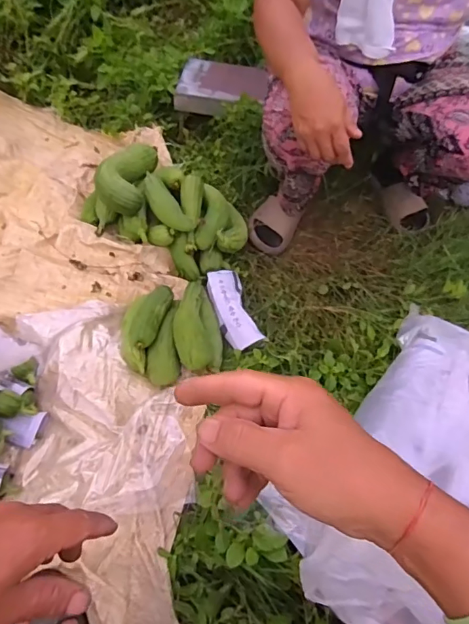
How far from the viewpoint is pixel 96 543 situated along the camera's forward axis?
2.311 feet

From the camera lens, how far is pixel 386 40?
80.9 cm

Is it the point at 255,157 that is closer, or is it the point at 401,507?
the point at 401,507

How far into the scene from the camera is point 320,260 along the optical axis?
103.7cm

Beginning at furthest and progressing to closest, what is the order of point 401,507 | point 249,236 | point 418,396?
point 249,236
point 418,396
point 401,507

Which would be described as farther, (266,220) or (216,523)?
(266,220)

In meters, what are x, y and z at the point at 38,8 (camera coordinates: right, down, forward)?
(-0.533, -0.829, 1.268)

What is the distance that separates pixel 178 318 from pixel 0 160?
60.4 centimetres

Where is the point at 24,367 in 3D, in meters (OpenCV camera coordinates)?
(-0.373, 0.098, 0.825)

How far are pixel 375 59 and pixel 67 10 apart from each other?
93.5 centimetres

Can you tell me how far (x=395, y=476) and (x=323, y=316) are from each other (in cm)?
68.9

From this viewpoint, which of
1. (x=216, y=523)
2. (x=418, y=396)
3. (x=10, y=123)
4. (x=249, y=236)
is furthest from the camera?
(x=10, y=123)

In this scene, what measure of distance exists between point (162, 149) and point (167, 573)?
35.03 inches

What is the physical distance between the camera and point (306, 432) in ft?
0.90

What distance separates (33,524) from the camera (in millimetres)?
313

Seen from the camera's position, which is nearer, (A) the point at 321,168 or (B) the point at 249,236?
(A) the point at 321,168

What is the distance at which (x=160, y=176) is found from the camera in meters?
1.00

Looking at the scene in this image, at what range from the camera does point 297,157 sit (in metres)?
0.80

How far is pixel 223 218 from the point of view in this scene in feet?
3.19

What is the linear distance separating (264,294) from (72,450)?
0.47 m

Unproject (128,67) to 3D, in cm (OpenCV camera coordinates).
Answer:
(-28.4, -65.4, 124.2)

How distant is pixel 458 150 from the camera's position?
2.691ft

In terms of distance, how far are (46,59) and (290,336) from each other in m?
1.07
